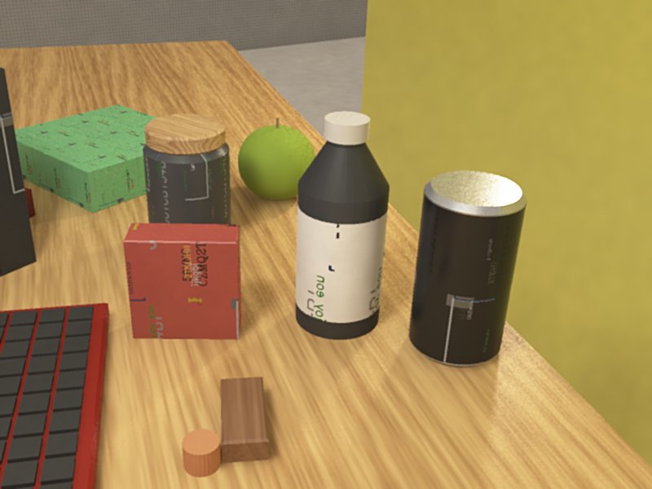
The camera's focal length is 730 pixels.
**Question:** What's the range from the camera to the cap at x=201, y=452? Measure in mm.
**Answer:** The cap at x=201, y=452 is at a depth of 401 millimeters.

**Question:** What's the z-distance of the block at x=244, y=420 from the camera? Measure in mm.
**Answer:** The photo places the block at x=244, y=420 at a depth of 425 millimeters.

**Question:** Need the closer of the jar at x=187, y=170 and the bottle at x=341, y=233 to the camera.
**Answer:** Between the bottle at x=341, y=233 and the jar at x=187, y=170, the nearer to the camera turns out to be the bottle.

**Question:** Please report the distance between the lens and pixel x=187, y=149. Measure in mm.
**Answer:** By my estimate, pixel x=187, y=149 is 576 millimeters from the camera.

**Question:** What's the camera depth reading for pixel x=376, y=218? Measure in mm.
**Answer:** Pixel x=376, y=218 is at a depth of 494 millimeters.

